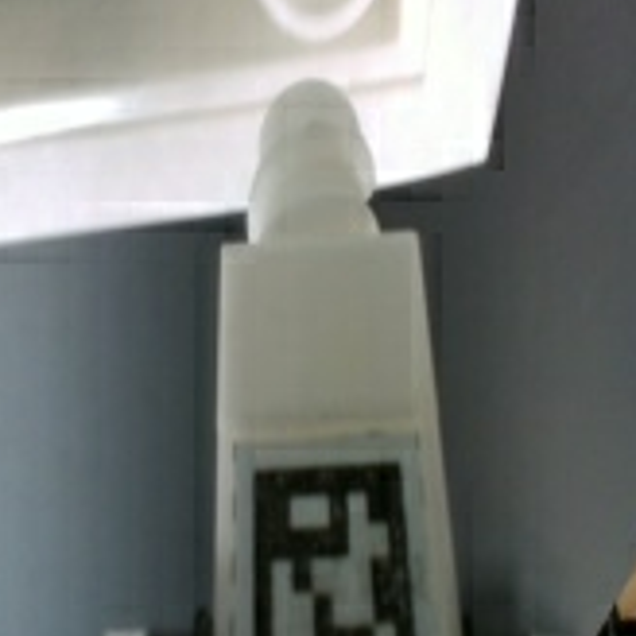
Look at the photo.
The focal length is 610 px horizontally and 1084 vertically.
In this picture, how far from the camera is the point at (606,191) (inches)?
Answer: 9.0in
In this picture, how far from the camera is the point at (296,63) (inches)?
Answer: 6.1in
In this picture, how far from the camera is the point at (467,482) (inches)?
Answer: 12.7in
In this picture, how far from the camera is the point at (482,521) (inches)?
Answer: 13.6in
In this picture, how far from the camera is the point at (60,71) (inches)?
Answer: 6.2in
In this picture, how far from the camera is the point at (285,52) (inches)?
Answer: 6.1in
